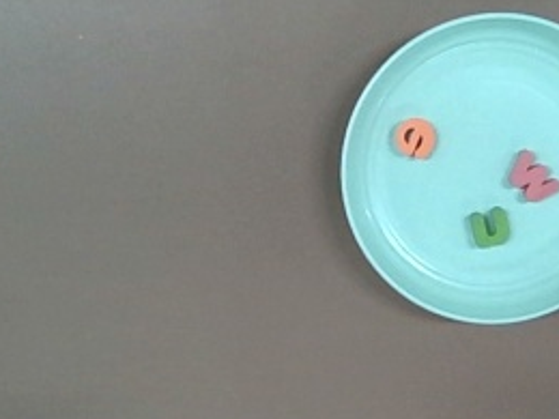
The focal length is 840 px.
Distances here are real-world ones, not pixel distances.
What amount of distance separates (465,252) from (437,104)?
0.327 feet

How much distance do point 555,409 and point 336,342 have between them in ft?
0.536

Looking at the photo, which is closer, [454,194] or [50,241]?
[454,194]

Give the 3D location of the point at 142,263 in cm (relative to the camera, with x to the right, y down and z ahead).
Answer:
(-9.0, 3.7, 57.9)

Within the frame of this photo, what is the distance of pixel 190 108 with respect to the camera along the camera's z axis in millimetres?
560

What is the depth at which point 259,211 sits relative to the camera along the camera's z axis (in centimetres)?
56.5

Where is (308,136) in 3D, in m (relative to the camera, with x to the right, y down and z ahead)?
(0.020, -0.047, 0.554)

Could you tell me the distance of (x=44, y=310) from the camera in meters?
0.591

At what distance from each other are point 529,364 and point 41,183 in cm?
35.2

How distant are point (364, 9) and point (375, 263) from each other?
162 mm

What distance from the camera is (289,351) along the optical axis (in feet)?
1.894

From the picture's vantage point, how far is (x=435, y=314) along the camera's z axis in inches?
22.13

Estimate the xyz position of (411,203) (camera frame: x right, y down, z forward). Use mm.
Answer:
(88, -4, 546)

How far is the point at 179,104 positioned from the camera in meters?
0.560

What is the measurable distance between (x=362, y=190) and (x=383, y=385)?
0.141 meters

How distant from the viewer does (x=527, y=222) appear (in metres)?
0.540

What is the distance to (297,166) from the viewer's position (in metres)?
0.558

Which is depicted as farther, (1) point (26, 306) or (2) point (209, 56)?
(1) point (26, 306)

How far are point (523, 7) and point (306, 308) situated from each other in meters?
0.244

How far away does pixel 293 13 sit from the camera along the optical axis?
54.3 centimetres
